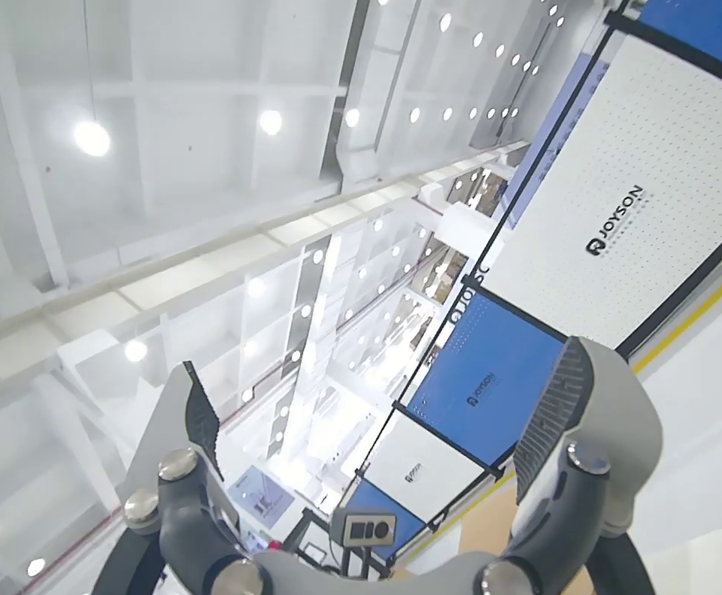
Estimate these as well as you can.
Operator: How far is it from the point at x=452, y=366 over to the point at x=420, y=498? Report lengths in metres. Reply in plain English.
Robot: The distance is about 1.63 m.
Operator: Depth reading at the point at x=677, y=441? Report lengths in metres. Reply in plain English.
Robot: Looks like 1.33 m.
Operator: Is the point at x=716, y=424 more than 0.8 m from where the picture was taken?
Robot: Yes.
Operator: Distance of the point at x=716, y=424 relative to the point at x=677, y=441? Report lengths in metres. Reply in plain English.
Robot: roughly 0.19 m
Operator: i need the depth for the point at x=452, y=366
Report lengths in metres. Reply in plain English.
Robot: 2.80 m.
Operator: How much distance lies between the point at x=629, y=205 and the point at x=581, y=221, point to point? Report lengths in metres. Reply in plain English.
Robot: approx 0.25 m
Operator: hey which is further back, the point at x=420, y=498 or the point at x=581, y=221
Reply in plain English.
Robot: the point at x=420, y=498
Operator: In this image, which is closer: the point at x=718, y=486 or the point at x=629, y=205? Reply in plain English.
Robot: Closer: the point at x=718, y=486
